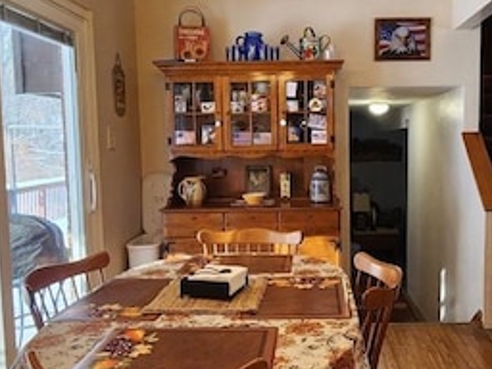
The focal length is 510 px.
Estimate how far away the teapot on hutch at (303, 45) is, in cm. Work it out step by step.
Edges: (279, 44), (331, 42)
True size ≈ 38.7 cm
Size in the image = √((331 - 279)² + (44 - 42)²) = 52 px
Distance = focal length · true size / size in the image = 510 · 38.7 / 52 = 379.6 cm
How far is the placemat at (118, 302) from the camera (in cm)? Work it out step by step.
Edges: (63, 310), (165, 285)
True size ≈ 36.0 cm
Size in the image = √((165 - 63)² + (310 - 285)²) = 105 px
Distance = focal length · true size / size in the image = 510 · 36.0 / 105 = 174.9 cm
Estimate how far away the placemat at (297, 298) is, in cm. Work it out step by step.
Edges: (257, 306), (348, 306)
True size ≈ 31.6 cm
Size in the image = 348 - 257 = 91 px
Distance = focal length · true size / size in the image = 510 · 31.6 / 91 = 177.1 cm
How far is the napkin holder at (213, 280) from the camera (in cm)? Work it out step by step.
Edges: (180, 280), (247, 283)
True size ≈ 23.4 cm
Size in the image = √((247 - 180)² + (283 - 280)²) = 67 px
Distance = focal length · true size / size in the image = 510 · 23.4 / 67 = 178.1 cm
